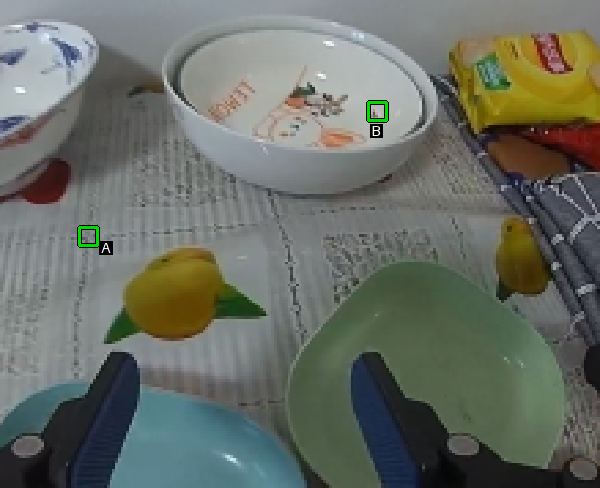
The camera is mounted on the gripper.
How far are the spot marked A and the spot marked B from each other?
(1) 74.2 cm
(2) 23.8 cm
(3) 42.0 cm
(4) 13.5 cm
2
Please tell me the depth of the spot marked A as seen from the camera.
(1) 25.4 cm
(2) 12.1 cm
1
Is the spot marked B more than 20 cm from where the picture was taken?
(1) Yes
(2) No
1
